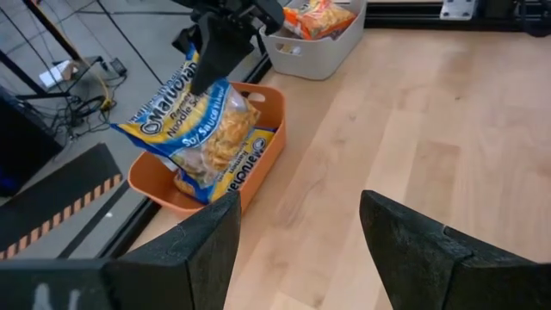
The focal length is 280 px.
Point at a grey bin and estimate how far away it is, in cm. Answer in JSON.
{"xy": [312, 63], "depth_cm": 47.5}
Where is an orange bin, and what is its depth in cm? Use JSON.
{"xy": [150, 176], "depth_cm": 35.8}
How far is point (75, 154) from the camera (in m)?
1.935
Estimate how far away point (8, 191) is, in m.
1.815
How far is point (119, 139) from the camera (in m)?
1.937
